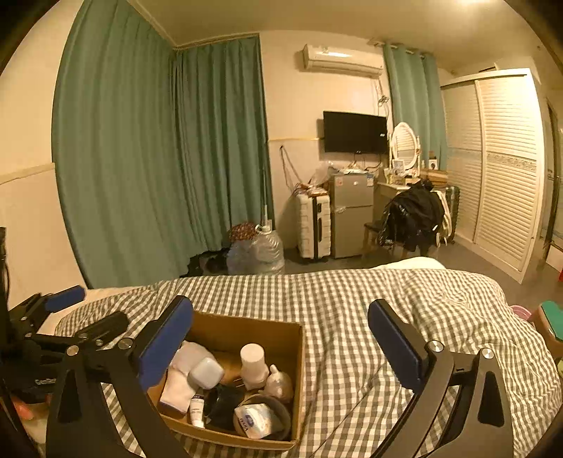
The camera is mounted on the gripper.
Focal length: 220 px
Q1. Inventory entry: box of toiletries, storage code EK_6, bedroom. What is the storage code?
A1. The storage code is EK_6.

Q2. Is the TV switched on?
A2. No, its screen is dark.

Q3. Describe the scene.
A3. A bedroom is seen from over a bed with a black-and-white checked cover, where a brown box holds bottles and other containers. Long green curtains hang on the left, and a wall-mounted TV, a small fridge, a white suitcase and a louvred wardrobe stand towards the back. Dark gripper arms with blue pads reach in at the front.

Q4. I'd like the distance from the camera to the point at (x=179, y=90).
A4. The point at (x=179, y=90) sits about 5.6 ft away.

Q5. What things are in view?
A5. Bed, box of bottles, curtains, TV, suitcase, mini fridge, wardrobe, mirror, air conditioner.

